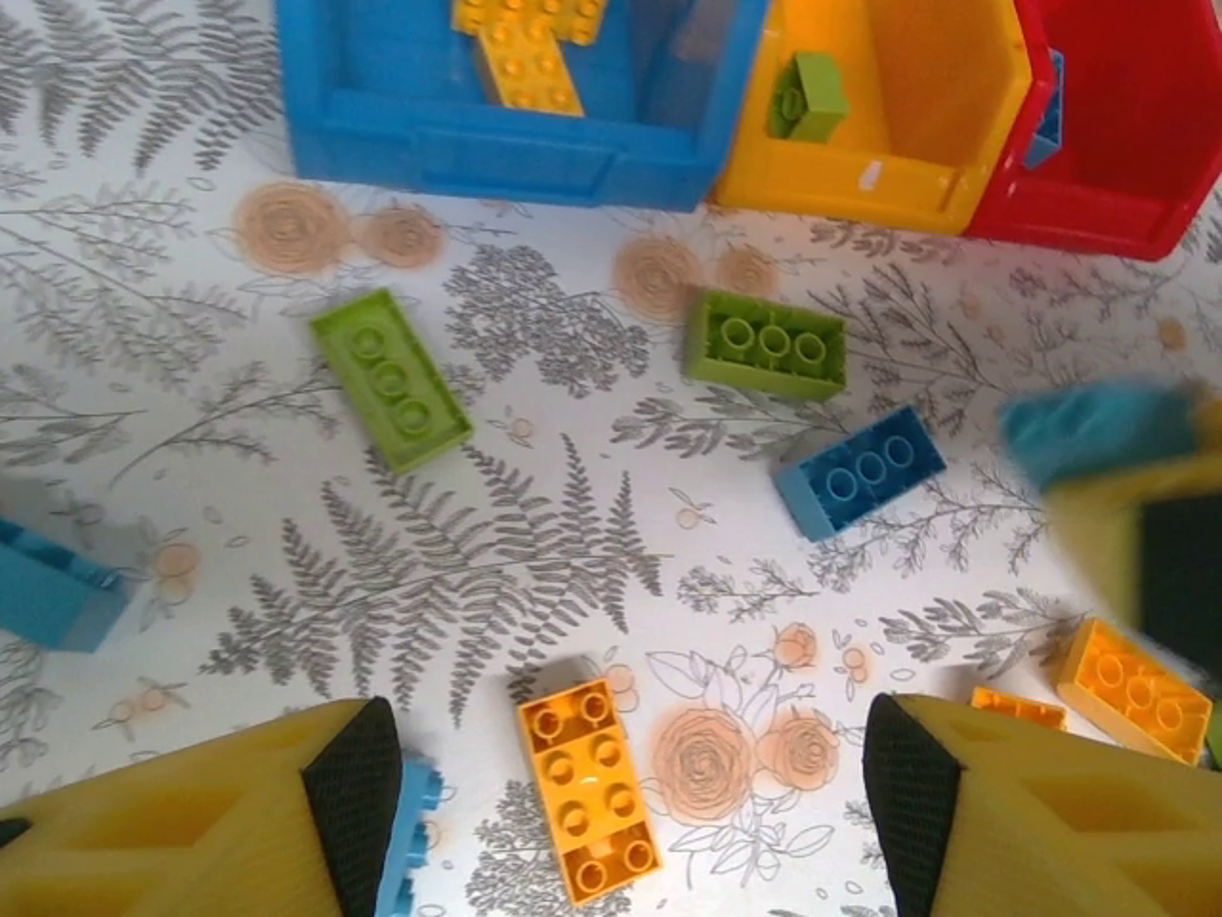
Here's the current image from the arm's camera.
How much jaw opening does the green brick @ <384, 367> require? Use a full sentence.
The physical width of the green brick @ <384, 367> comes out to 1.2 in.
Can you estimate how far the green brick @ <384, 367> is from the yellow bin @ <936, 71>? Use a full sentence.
As the crow flies, the yellow bin @ <936, 71> to the green brick @ <384, 367> is 11.2 in.
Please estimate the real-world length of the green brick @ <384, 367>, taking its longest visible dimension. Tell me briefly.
The estimated length of the green brick @ <384, 367> is 2.5 in.
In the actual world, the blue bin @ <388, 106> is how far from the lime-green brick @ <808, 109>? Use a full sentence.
The 3D distance between the blue bin @ <388, 106> and the lime-green brick @ <808, 109> comes to 7.2 in.
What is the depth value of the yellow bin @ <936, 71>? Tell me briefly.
The yellow bin @ <936, 71> sits 13.5 in from the camera.
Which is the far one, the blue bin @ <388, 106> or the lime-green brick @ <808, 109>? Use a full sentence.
Comparing the lime-green brick @ <808, 109> and the blue bin @ <388, 106>, the more distant object is the lime-green brick.
